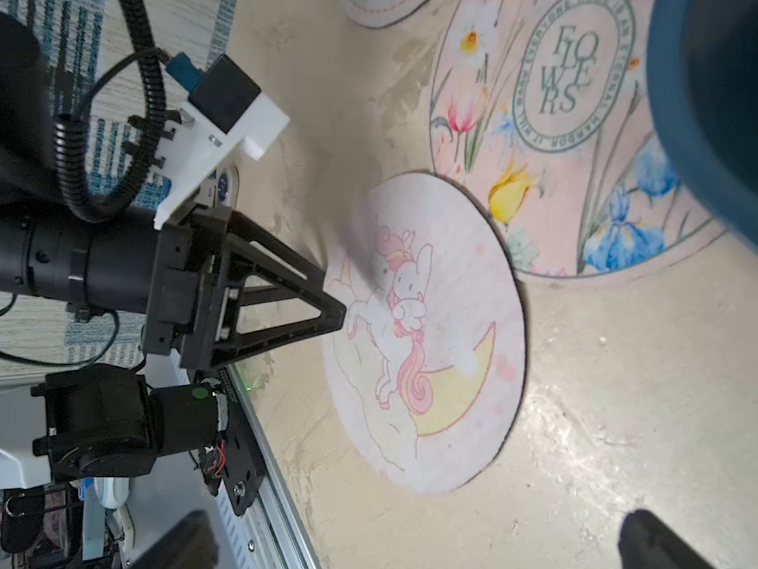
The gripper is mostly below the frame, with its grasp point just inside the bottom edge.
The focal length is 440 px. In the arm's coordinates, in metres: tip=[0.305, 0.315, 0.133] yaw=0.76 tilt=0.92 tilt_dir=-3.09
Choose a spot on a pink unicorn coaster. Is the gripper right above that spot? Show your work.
Pink unicorn coaster: at (423, 357)
Going straight down, the gripper lands at: (624, 445)
Error right in the image ≈ -0.116 m
Error up in the image ≈ 0.029 m
Image right, in the arm's axes = (cos(yaw), sin(yaw)) = (cos(0.76), sin(0.76)) = (0.725, 0.689)
Image up, in the arm's axes = (-sin(yaw), cos(yaw)) = (-0.689, 0.725)
Move = error right · image right + error up · image up = -0.116 · (0.725, 0.689) + 0.029 · (-0.689, 0.725) = (-0.104, -0.059) m
New position = tip + move = (0.305, 0.315) + (-0.104, -0.059) = (0.201, 0.256) m
Length of the move = √((-0.104)² + (-0.059)²) = 0.120 m
Lined up (within 0.02 m)? 0.120 ≥ 0.02, so no
